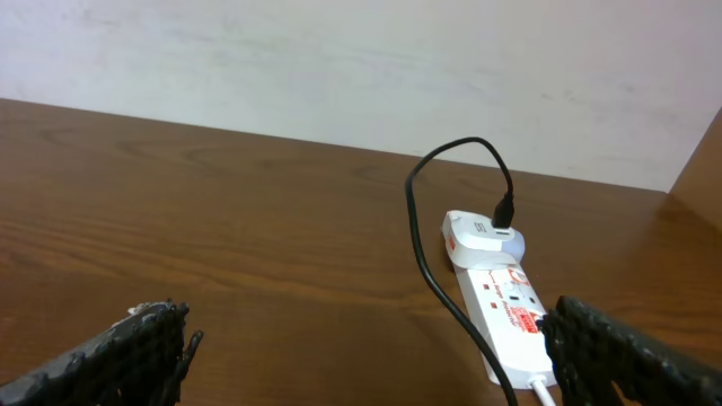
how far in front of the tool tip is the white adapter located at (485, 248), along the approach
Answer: Something like 21.6 centimeters.
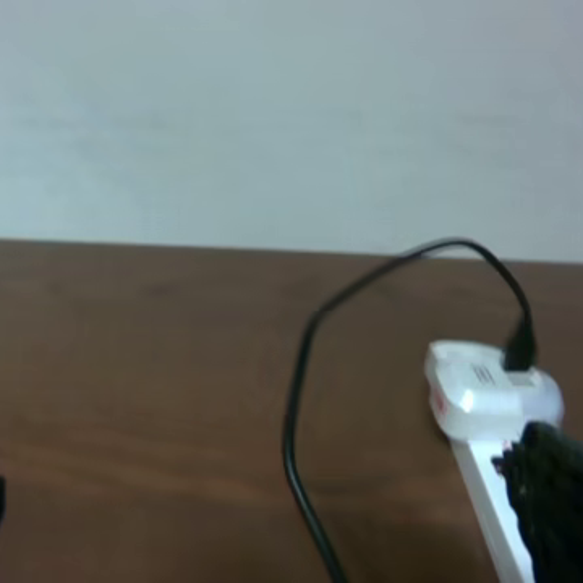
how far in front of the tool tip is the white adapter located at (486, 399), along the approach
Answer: Something like 17.9 centimeters.
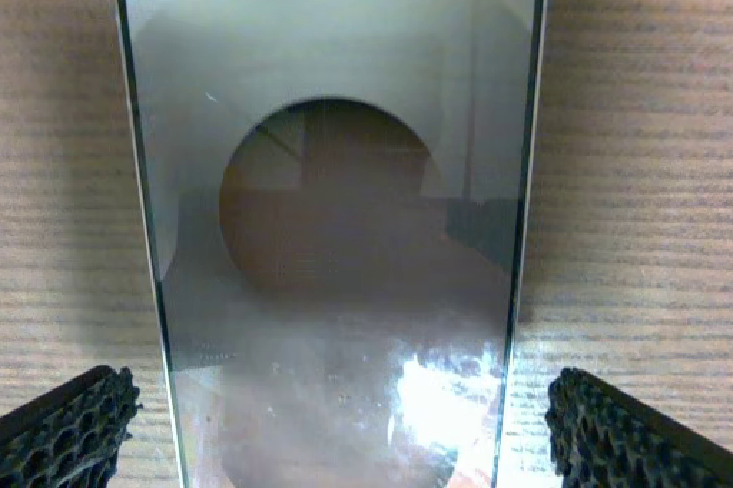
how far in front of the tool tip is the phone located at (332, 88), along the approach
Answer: Something like 2.9 centimeters.
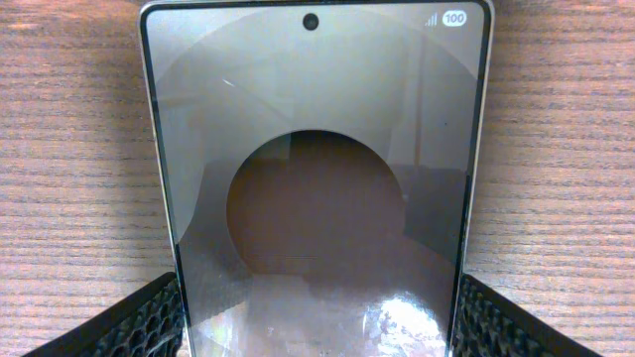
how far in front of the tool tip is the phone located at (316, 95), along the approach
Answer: Something like 0.7 centimeters.
